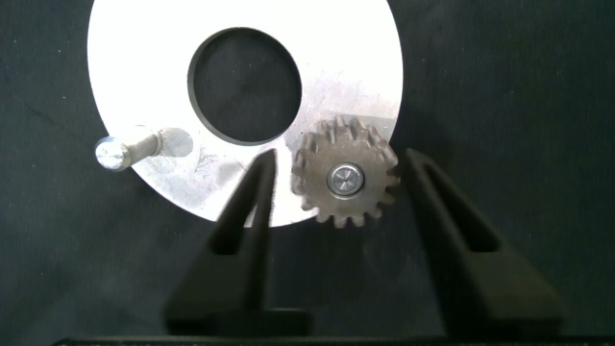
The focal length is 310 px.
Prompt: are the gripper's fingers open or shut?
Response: they're open, with a gap between the two fingers.

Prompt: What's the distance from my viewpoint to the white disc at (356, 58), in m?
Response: 0.133m

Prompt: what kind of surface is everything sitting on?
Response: it's a plain, dark, nearly black surface.

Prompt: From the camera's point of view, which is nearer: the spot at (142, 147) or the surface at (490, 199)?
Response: The spot at (142, 147)

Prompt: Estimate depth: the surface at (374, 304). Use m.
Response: 0.189m

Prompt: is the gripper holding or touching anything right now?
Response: it has a small toothed metal gear between its fingers, though it's hard to tell if they're actually touching it.

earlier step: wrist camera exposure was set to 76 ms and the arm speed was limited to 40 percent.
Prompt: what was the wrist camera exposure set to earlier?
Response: 76 ms

